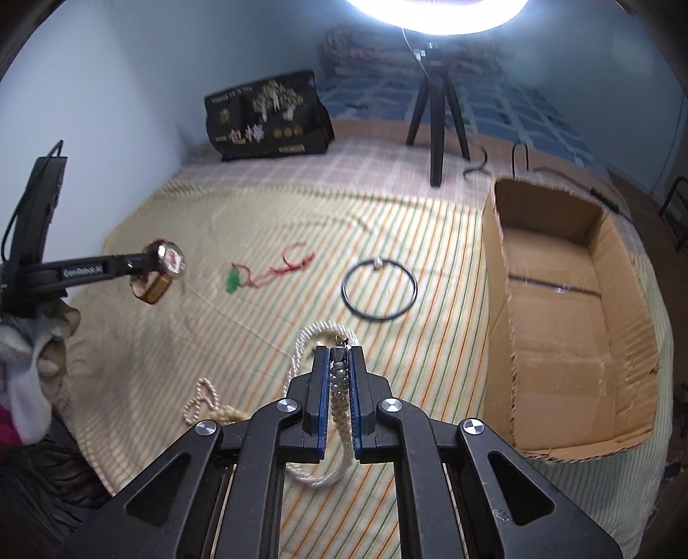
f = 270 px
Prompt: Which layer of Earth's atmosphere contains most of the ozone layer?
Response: Most of the ozone layer is in the stratosphere.

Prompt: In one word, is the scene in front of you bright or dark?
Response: Bright

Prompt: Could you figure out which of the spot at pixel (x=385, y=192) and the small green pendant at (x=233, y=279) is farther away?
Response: the spot at pixel (x=385, y=192)

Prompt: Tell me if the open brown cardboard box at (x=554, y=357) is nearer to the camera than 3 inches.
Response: no

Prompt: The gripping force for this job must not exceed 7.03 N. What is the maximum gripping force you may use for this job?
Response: The maximum gripping force is 7.03 N.

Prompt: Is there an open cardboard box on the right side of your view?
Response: Yes, an open cardboard box is on the right.

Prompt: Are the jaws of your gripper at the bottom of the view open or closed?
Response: Nearly closed

